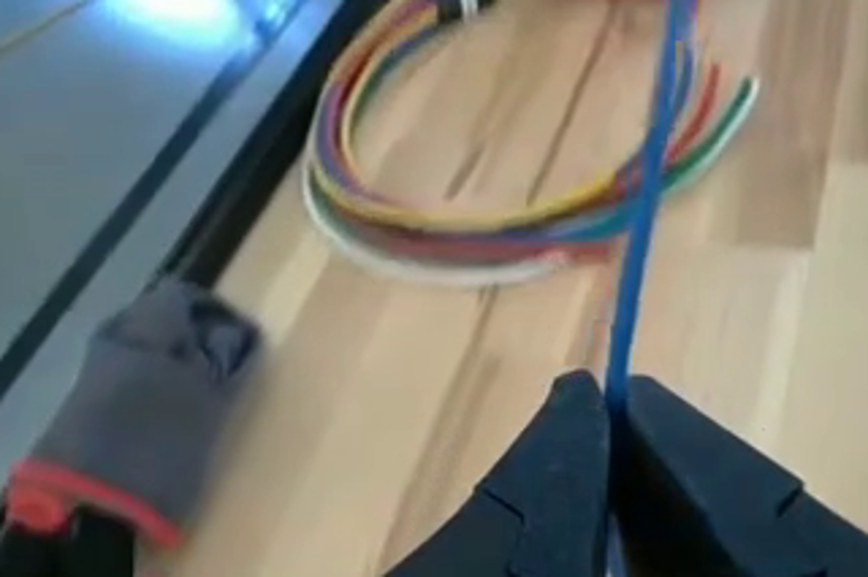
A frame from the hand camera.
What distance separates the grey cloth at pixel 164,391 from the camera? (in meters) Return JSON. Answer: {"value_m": 0.353}
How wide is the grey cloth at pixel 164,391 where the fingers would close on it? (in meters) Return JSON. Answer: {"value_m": 0.064}
